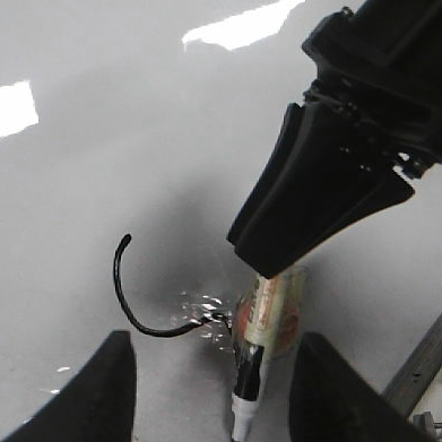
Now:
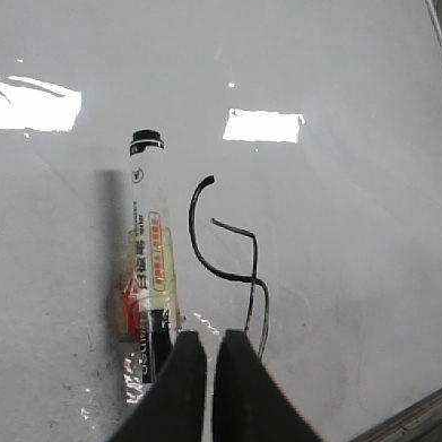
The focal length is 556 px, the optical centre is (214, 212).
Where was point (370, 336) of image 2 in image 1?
[352, 301]
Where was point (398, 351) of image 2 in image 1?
[387, 297]
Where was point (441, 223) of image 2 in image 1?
hidden
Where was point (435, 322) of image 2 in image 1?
[419, 244]
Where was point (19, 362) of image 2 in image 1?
out of view
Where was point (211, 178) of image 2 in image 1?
[123, 237]
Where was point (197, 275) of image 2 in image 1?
[142, 351]
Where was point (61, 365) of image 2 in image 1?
out of view
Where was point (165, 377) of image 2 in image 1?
on the gripper
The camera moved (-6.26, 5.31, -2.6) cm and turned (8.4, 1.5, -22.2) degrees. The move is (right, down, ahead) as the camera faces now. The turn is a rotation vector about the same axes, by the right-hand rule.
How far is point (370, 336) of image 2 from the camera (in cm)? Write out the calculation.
Same point in image 1: (352, 301)
Lens distortion: small
Corrected for the turn = (352, 301) rotated by (-8.4, -1.5, 22.2) degrees = (281, 430)
Disparity in y = 430 - 336 = 94 px
Pixels from centre = 430 - 212 = 218 px
Depth = (focal length * move down - pixels from centre * move ahead) / disparity = (556 * 5.31 - 218 * (-2.6)) / 94 = (2952.36 - (-566.8)) / 94 = 3519.16 / 94 = 37.4 cm
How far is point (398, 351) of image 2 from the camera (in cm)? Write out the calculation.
Same point in image 1: (387, 297)
Lens distortion: small
Corrected for the turn = (387, 297) rotated by (-8.4, -1.5, 22.2) degrees = (316, 439)
Disparity in y = 439 - 351 = 88 px
Pixels from centre = 439 - 212 = 227 px
Depth = (focal length * move down - pixels from centre * move ahead) / disparity = (556 * 5.31 - 227 * (-2.6)) / 88 = (2952.36 - (-590.2)) / 88 = 3542.56 / 88 = 40.3 cm
